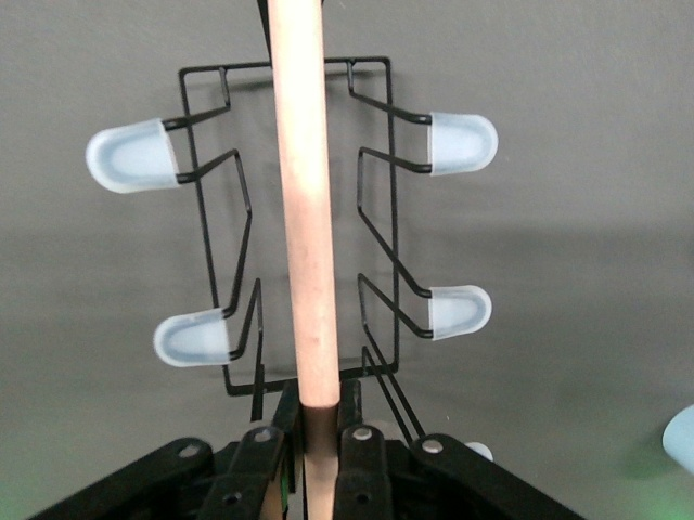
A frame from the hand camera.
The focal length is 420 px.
lens-to-spot at (505, 467) distance = 42.2 centimetres
farther from viewpoint the spot at (190, 291) vs the spot at (646, 459) = the spot at (646, 459)
the spot at (15, 204)-the spot at (531, 326) closer to camera = the spot at (15, 204)
line length the spot at (505, 467) to the spot at (646, 459) = 14.9 centimetres
